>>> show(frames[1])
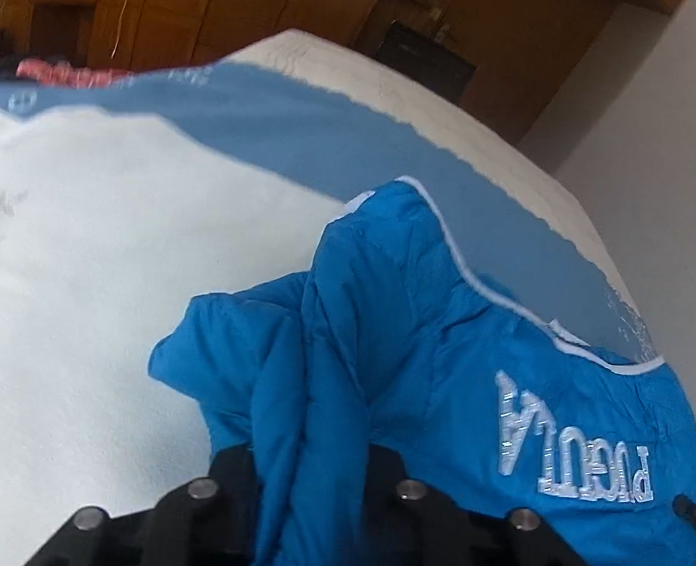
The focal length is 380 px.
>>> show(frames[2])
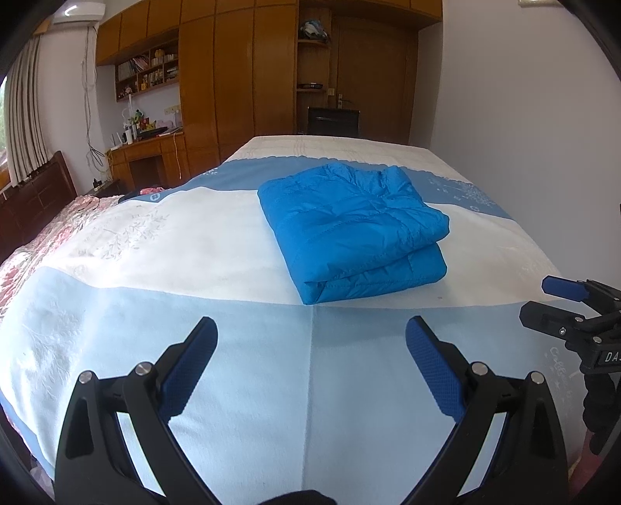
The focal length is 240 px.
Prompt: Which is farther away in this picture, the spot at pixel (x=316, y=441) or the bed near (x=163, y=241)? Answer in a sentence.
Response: I think the bed near (x=163, y=241).

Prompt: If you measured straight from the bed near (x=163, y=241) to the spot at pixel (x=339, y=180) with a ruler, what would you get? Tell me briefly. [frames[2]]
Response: approx 34.2 centimeters

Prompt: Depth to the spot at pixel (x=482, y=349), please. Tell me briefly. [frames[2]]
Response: Roughly 23.0 centimeters.

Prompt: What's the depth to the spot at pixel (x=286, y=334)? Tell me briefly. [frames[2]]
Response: Looks like 25.8 centimeters.

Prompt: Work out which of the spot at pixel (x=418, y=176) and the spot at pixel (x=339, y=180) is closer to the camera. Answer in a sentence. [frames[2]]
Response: The spot at pixel (x=339, y=180) is closer to the camera.

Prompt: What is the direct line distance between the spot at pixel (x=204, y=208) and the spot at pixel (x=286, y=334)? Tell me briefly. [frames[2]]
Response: Best guess: 35.6 centimeters.

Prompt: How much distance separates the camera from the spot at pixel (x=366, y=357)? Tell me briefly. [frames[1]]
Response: 16.7 centimeters, roughly.

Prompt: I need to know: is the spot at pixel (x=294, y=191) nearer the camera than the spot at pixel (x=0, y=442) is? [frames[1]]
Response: Nope.

